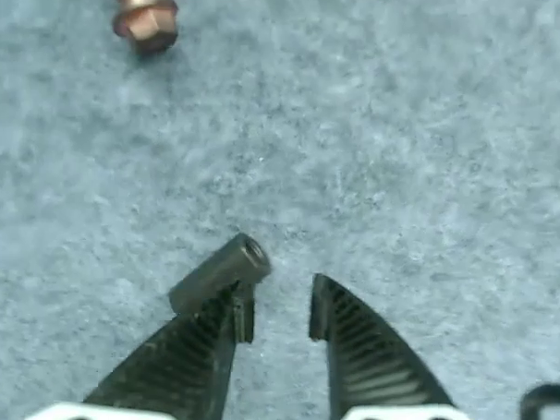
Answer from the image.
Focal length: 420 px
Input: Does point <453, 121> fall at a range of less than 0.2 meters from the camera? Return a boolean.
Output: true
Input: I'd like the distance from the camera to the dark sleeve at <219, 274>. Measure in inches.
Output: It's roughly 5.6 inches from the lens.
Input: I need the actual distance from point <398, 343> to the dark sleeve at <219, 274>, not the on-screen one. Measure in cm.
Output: My estimate is 6.6 centimeters.
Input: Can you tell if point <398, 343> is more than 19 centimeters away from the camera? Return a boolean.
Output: false
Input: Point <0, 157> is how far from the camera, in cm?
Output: 14.7 centimeters from the camera.
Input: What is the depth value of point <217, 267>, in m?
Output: Estimated at 0.142 meters.
